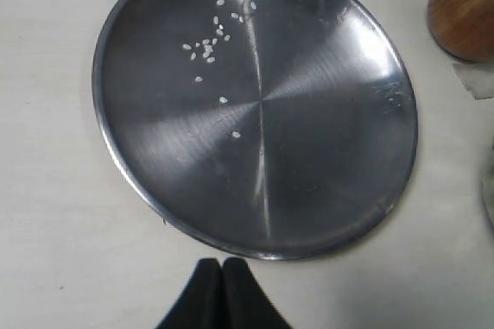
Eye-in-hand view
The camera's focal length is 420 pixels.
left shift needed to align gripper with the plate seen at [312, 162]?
No.

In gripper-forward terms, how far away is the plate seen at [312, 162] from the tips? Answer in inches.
5.7 in.

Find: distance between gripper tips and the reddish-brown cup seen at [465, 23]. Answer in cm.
26.6 cm.

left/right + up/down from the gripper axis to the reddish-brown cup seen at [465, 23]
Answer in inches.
6.4 in right, 2.7 in up.

